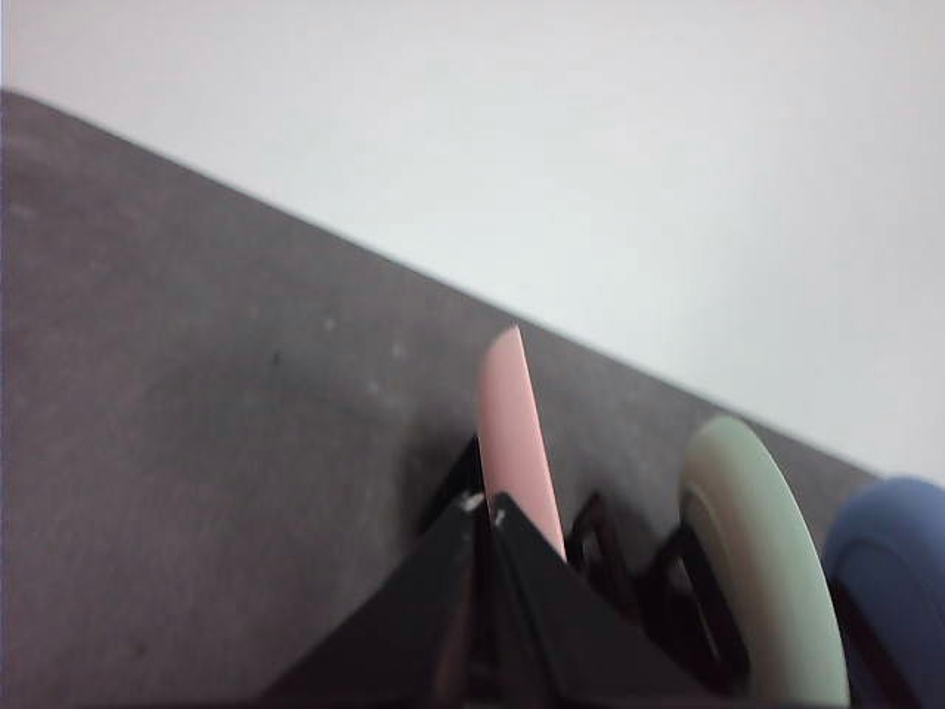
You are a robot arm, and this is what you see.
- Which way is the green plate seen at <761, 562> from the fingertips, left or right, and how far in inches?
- Centering the tool tip on the green plate seen at <761, 562> calls for a sideways translation of 5.1 inches to the right.
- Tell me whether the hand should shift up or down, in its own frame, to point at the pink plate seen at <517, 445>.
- In gripper coordinates, pointing straight at the pink plate seen at <517, 445> requires the gripper to move down.
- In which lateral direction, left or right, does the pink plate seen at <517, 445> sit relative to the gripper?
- In this image, the pink plate seen at <517, 445> sits on the gripper's right.
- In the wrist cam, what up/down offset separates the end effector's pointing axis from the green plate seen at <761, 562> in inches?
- According to the wrist camera, the green plate seen at <761, 562> sits relative to the claw's center line at 5.2 inches down.
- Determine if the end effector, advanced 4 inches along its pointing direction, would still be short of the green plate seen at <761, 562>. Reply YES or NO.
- YES.
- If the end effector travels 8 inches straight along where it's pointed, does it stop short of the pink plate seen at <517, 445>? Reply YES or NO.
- NO.
